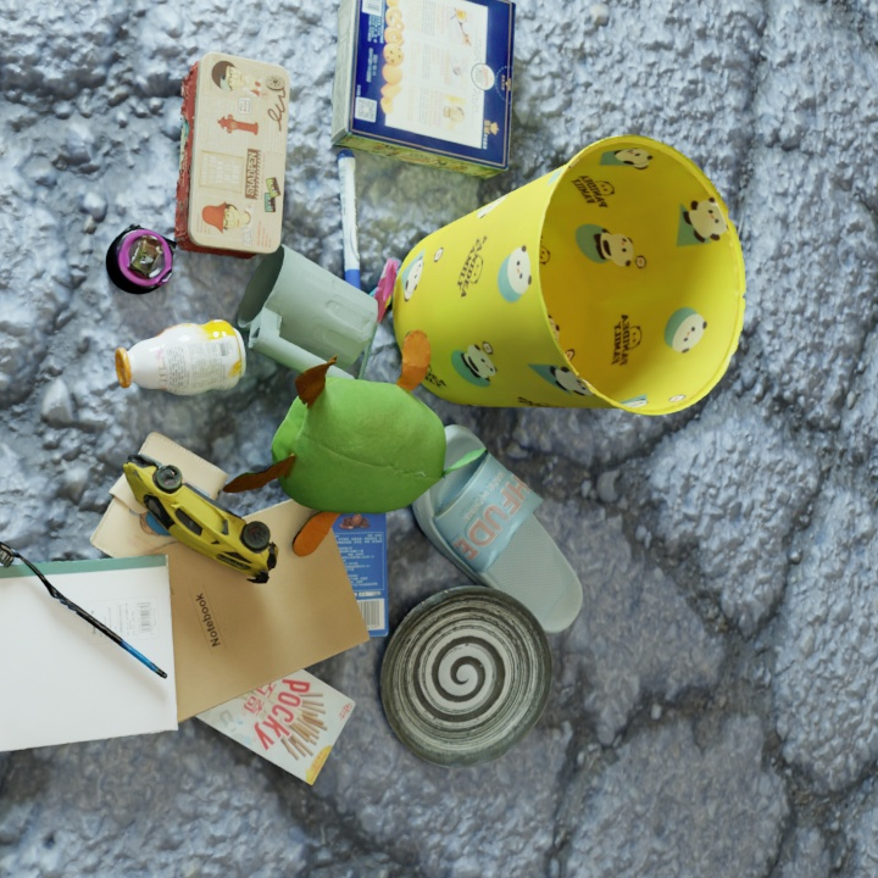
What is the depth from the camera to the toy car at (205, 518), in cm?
93.8
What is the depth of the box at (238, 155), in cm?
100.6
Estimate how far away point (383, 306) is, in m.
1.06
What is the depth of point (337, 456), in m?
0.92
